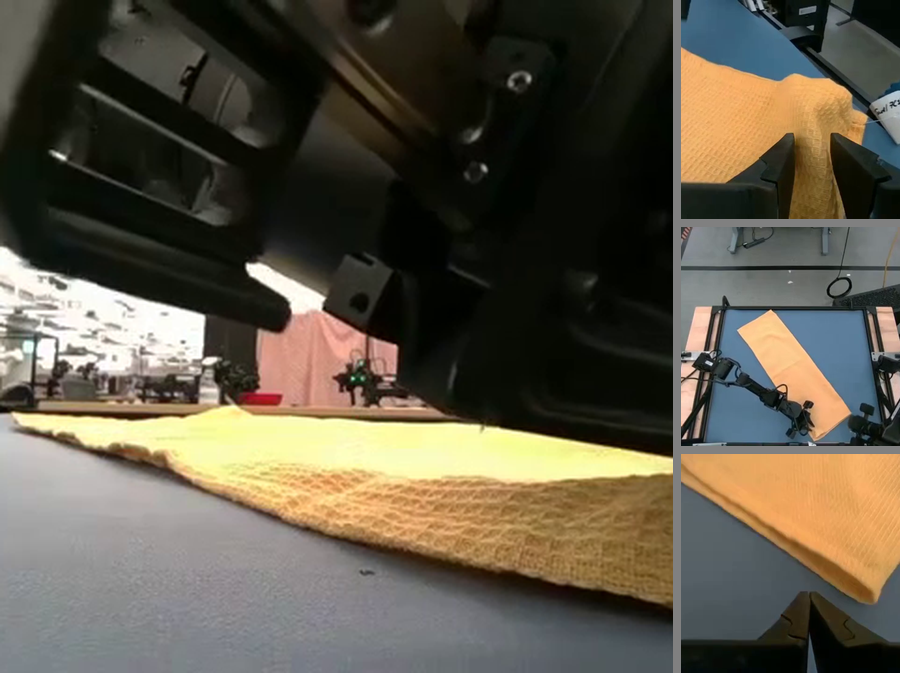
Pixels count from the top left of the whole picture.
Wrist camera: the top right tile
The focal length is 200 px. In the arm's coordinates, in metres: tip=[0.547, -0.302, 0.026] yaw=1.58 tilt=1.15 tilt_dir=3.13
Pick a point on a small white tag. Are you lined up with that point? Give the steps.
Small white tag: pixel (896, 115)
Spot straight below the gripper: (813, 145)
Gap right in the image ≈ 0.055 m
Gap up in the image ≈ 0.022 m
Image right, in the arm's axes = (cos(yaw), sin(yaw)) = (cos(1.58), sin(1.58)) = (-0.009, 1.000)
Image up, in the arm's axes = (-sin(yaw), cos(yaw)) = (-1.000, -0.009)
Move = gap right × image right + gap up × image up = 0.055 × (-0.009, 1.000) + 0.022 × (-1.000, -0.009) = (-0.022, 0.055) m
Goal = tip + move = (0.547, -0.302) + (-0.022, 0.055) = (0.525, -0.247) m
Length of the move = √((-0.022)² + 0.055²) = 0.059 m
Lined up (within 0.02 m)? 0.059 ≥ 0.02, so no
